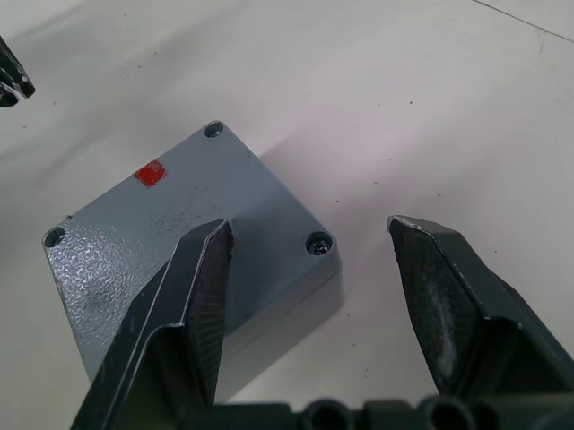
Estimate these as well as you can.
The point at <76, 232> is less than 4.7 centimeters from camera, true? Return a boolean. false
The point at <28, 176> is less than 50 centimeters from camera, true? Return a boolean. true
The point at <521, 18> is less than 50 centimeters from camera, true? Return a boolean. true
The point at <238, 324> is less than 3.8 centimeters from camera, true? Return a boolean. false
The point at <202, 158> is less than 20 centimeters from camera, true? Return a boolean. true
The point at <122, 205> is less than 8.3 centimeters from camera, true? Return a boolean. false
